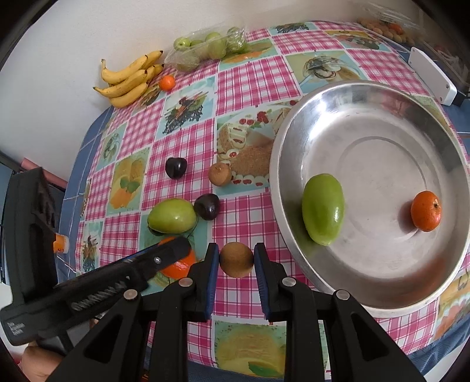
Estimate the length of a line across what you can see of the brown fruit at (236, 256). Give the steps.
True size ≈ 2.6 cm
Opposite edges: (236, 241), (236, 278)
Size in pixels = 278 − 241 = 37 px
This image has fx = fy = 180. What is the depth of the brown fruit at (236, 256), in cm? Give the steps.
Distance from the camera = focal length × true size ÷ size in pixels = 180 × 2.6 ÷ 37 = 12.6 cm
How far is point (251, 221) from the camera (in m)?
0.176
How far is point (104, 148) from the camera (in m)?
0.383
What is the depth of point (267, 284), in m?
0.077
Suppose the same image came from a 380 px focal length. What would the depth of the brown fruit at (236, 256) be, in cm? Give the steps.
Distance from the camera = focal length × true size ÷ size in pixels = 380 × 2.6 ÷ 37 = 26.7 cm
